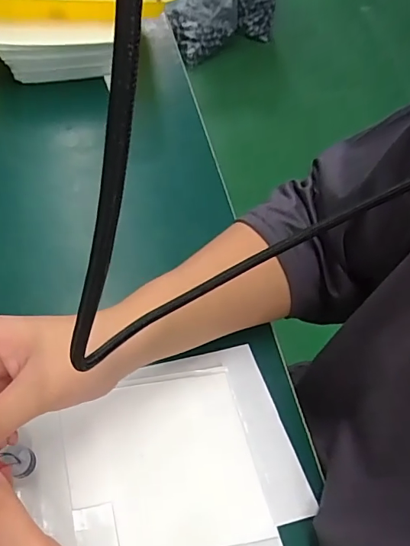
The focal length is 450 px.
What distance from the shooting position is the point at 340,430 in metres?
0.38

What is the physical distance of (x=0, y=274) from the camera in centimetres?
42.9

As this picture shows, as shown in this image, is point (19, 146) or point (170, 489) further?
point (19, 146)

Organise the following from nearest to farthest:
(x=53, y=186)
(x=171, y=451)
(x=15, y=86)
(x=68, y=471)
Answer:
(x=68, y=471)
(x=171, y=451)
(x=53, y=186)
(x=15, y=86)

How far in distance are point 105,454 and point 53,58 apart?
18.35 inches

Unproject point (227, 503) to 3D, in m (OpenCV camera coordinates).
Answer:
(0.017, 0.181, 0.340)

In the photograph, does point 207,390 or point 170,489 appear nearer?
point 170,489

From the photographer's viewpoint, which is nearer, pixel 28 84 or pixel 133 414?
pixel 133 414

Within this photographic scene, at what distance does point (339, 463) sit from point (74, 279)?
0.29m

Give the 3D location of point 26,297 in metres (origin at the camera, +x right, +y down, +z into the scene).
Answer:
(-0.177, 0.024, 0.423)

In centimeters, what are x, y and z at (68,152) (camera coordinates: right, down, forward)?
(-15.9, -13.6, 52.1)

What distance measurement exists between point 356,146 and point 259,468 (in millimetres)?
273

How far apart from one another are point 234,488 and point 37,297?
253mm

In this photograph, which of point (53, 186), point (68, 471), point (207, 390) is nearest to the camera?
point (68, 471)

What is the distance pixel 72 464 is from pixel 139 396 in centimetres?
7.9

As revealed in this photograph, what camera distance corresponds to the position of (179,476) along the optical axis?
34.4cm

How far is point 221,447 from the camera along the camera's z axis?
366 mm

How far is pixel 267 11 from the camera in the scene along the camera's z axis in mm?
2291

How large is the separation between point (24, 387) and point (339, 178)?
290 millimetres

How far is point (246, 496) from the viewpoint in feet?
1.14

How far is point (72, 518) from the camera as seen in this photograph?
29.8 cm

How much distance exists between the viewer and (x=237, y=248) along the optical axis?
1.254ft

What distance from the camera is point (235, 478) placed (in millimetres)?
354
